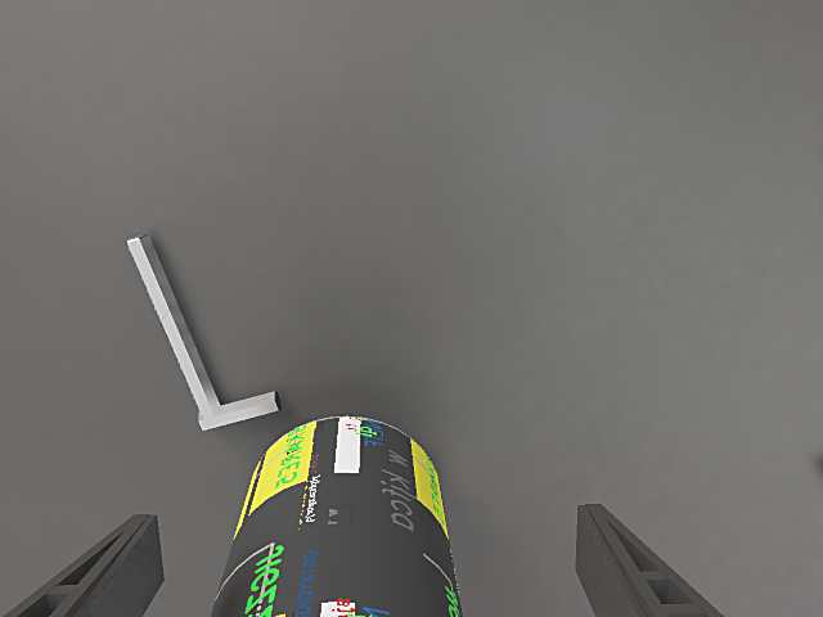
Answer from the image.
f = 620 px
[request] How far ahead of your fingertips is the can, counting only the way the gripper faces in cm?
[reply] Approx. 2 cm.
[request] In the camera on the hand, the hex key is how much up or down from the gripper center line in cm?
[reply] Up: 3 cm.
[request] What is the up/down distance the TCP must travel in the tool frame to align with the spot at (334, 188) in cm?
[reply] Up: 8 cm.
